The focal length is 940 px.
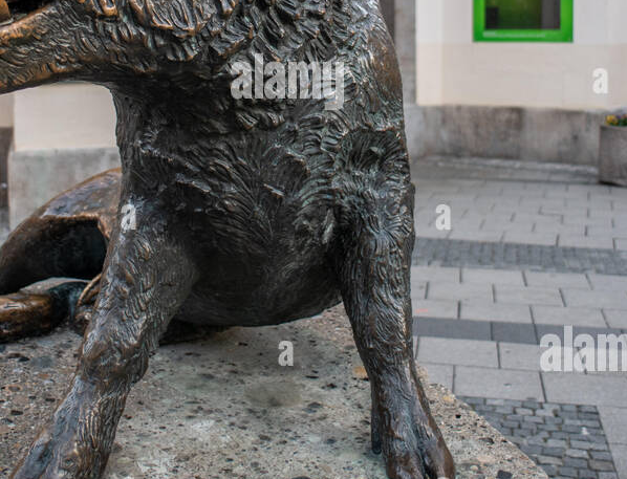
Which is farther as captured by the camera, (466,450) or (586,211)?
(586,211)

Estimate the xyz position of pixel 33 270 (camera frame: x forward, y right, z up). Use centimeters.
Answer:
(262, -78, -8)

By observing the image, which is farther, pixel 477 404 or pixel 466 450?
pixel 477 404

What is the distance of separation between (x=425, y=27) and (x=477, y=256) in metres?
4.55

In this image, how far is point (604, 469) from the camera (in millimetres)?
3306

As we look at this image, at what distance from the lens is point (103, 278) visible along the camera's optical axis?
1.85 m

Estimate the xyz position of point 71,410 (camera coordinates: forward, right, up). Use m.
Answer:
(1.76, -0.44, -0.31)

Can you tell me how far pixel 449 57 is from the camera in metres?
10.3

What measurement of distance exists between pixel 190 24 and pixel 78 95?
18.6 ft

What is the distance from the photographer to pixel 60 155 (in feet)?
22.4

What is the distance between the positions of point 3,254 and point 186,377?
70 cm

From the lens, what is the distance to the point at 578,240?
6628 millimetres

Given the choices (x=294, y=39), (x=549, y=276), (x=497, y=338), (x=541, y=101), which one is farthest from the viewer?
(x=541, y=101)

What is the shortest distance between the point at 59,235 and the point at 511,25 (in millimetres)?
8225

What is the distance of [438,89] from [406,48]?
763 millimetres

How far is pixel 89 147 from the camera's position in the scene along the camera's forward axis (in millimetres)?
6901

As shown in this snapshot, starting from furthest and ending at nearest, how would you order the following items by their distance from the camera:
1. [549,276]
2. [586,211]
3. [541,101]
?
[541,101] → [586,211] → [549,276]

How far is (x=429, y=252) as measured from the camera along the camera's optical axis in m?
6.31

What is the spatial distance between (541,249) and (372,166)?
4.70m

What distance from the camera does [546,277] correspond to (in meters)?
5.71

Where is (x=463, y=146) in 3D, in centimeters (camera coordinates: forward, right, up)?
(1038, 165, 103)

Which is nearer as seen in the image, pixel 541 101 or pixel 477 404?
pixel 477 404

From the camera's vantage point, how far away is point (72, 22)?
137 centimetres
